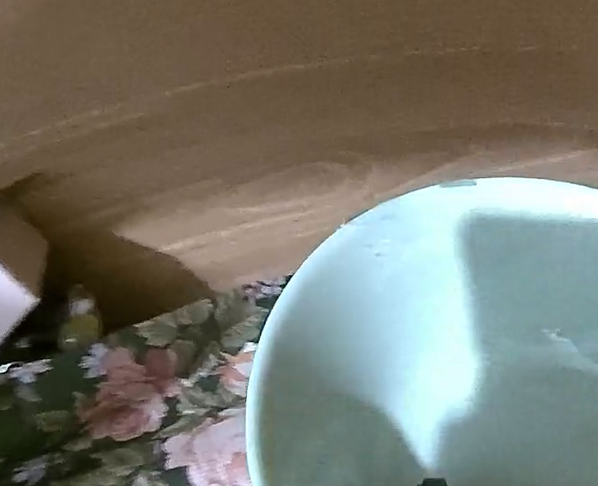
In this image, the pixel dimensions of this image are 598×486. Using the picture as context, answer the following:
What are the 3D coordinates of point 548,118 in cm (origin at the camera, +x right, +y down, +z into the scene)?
(14.8, -8.2, 31.0)

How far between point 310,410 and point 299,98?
187 millimetres

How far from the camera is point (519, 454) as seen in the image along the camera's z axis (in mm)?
130

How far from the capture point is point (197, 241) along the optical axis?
0.966 ft

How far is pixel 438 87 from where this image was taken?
0.28 m

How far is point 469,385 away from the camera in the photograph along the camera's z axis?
14.3cm

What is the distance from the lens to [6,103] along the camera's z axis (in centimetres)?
21.9

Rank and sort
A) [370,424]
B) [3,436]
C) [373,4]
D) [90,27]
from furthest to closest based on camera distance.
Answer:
[373,4] > [90,27] > [3,436] > [370,424]

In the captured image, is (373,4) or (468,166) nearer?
(373,4)

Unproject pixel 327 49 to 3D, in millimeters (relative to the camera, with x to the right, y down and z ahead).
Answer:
(11, -93, 254)

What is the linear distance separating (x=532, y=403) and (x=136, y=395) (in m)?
0.17

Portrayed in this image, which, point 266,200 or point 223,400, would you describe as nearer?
point 223,400

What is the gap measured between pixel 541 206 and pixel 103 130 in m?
0.19

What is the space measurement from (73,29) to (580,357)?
0.23 meters

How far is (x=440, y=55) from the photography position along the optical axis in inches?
10.60

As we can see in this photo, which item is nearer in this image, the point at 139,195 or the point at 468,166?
the point at 139,195

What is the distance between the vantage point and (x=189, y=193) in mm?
277

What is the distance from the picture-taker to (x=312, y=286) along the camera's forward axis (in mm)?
119

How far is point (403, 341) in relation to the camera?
0.453 feet

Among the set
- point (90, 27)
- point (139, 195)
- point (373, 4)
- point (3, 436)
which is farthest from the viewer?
point (139, 195)

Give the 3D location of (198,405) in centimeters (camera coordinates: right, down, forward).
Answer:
(-4.9, 7.5, 25.4)

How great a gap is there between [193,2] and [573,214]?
6.83 inches
